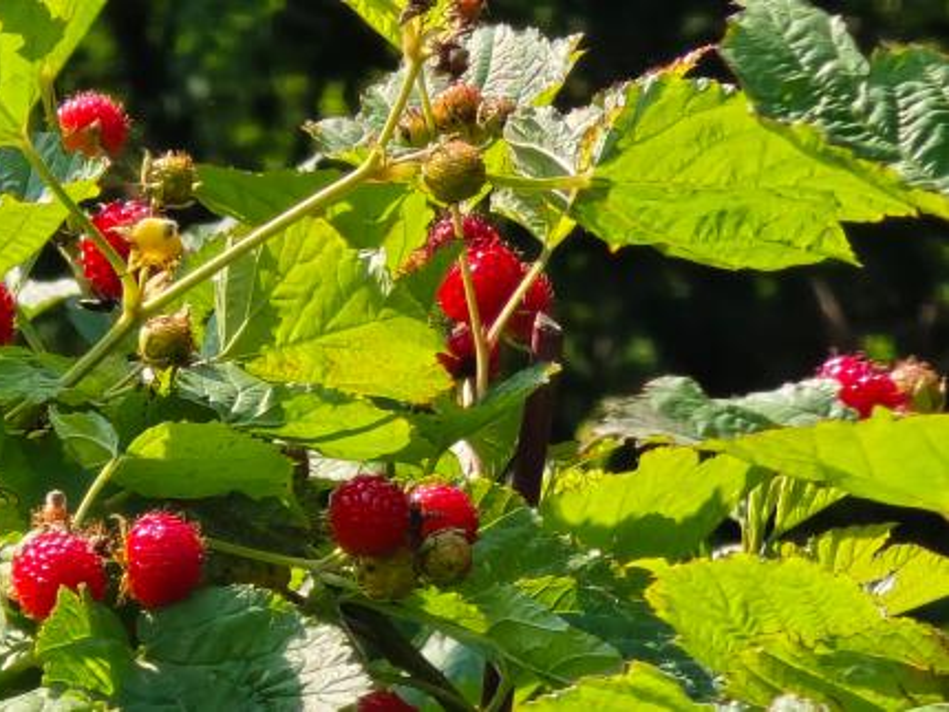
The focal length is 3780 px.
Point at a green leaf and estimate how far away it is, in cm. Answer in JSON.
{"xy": [724, 184], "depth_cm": 76.4}
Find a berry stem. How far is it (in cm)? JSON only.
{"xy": [239, 245], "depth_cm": 76.3}
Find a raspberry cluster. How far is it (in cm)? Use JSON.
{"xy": [402, 534], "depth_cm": 74.6}
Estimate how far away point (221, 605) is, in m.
0.745
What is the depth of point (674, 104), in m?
0.765
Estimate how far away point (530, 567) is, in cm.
77.2
